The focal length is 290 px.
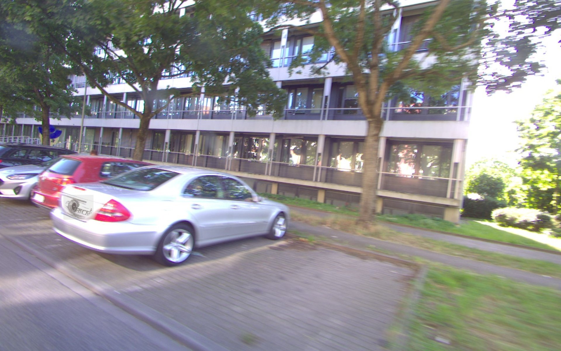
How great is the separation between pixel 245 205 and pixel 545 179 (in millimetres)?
20505

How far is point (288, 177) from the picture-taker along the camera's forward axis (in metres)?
20.8

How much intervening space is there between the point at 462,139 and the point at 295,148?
1021 centimetres

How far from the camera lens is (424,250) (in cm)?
699

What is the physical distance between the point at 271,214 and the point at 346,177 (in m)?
13.0

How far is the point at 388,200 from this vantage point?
17.2 m

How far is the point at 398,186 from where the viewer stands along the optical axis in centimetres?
1696

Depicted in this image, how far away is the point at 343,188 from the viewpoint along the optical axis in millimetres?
17349

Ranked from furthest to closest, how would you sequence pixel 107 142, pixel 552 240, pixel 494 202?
pixel 107 142 > pixel 494 202 > pixel 552 240

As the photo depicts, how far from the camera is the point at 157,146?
28.8 m

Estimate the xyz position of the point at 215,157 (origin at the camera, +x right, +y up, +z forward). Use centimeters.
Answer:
(-567, 210, 2460)

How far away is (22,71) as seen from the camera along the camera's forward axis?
1456 cm

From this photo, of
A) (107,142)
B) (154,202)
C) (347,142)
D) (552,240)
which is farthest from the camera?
(107,142)

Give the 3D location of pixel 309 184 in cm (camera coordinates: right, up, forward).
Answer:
(177, -4, 1851)

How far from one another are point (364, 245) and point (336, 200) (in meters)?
12.2

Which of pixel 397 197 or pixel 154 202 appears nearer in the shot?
pixel 154 202

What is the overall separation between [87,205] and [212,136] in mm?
22069

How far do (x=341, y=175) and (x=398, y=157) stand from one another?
3464 mm

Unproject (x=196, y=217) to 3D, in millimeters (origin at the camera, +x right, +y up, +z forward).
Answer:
(-1348, -519, 4542)

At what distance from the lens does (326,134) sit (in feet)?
59.2

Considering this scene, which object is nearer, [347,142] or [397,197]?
[397,197]

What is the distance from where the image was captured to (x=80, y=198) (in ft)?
12.5

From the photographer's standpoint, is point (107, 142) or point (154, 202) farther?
point (107, 142)
